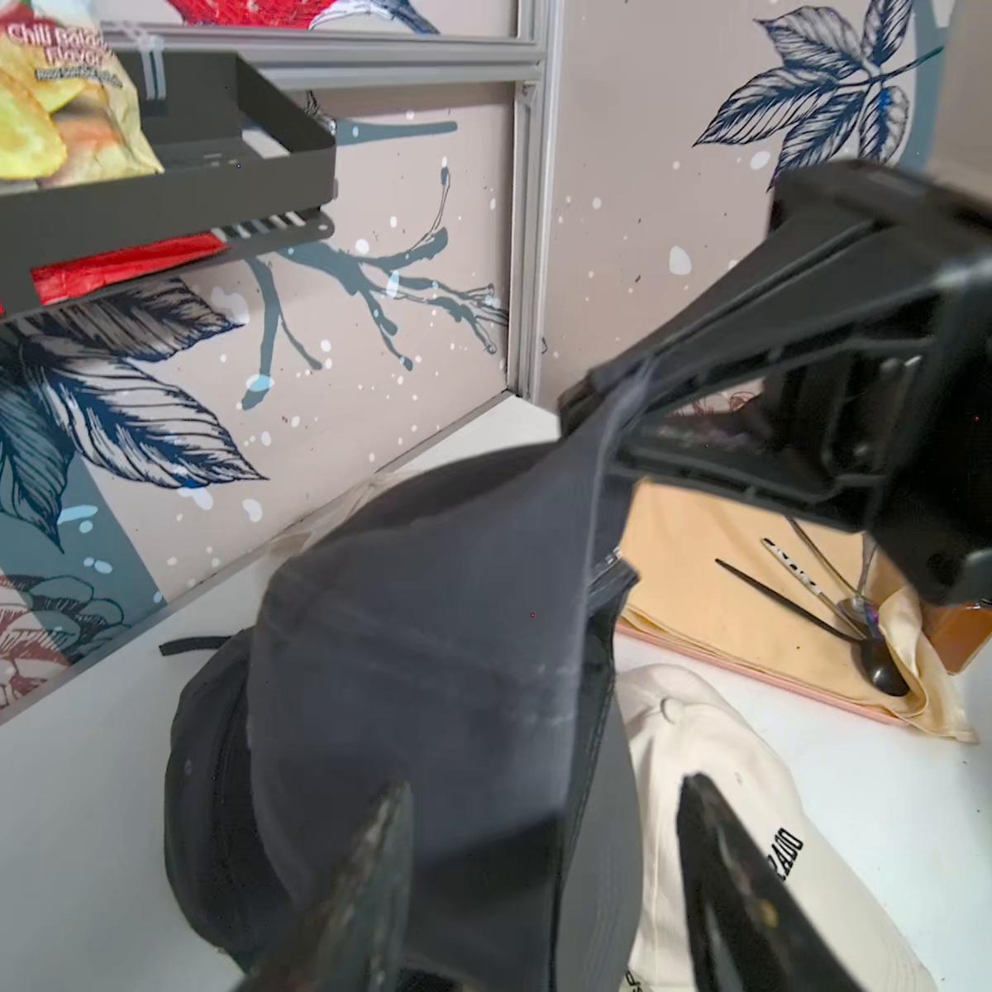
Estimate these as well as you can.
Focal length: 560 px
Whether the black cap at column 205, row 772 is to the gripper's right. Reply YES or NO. NO
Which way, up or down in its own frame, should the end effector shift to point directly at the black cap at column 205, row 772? down
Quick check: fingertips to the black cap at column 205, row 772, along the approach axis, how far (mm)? 156 millimeters
